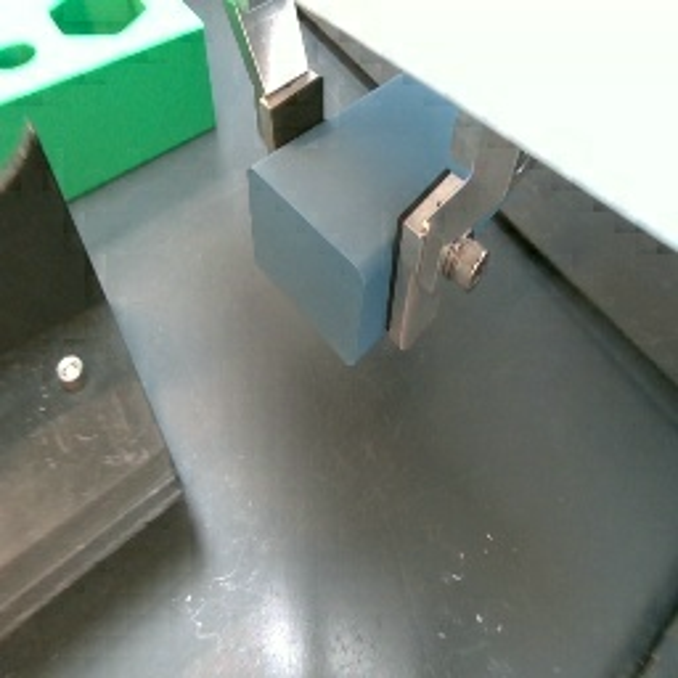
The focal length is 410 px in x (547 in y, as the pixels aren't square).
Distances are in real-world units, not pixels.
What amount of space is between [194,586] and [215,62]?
0.917ft

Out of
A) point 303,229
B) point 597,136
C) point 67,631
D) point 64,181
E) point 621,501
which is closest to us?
point 597,136

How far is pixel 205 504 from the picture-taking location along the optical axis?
0.163 meters

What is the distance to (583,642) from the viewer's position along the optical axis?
0.149 m

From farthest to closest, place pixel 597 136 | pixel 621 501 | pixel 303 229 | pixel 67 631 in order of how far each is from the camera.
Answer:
pixel 621 501, pixel 67 631, pixel 303 229, pixel 597 136

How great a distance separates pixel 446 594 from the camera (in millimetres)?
154

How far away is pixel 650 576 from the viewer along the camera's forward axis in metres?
0.161

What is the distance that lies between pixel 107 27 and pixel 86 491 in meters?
0.225

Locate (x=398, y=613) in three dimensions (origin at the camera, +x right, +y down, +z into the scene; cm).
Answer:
(2.5, 7.5, 15.0)

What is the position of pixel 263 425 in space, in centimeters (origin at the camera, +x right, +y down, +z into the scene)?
(-2.9, 2.8, 18.0)

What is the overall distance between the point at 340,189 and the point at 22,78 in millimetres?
184

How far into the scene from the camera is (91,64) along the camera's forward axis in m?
0.209

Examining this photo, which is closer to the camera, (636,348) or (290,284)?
(290,284)

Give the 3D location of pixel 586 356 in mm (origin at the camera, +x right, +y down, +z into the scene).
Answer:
(129, 6, 207)

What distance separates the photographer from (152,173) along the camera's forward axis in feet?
0.818

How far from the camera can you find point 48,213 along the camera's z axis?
159 millimetres

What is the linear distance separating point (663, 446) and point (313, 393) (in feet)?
0.526

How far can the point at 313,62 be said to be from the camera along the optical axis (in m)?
0.318

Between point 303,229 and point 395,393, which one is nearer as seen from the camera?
point 303,229

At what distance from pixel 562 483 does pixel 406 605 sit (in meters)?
0.081

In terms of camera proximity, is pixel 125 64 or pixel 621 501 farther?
pixel 125 64

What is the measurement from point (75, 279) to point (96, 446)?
2.27 inches

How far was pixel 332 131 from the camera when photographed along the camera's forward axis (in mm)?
134
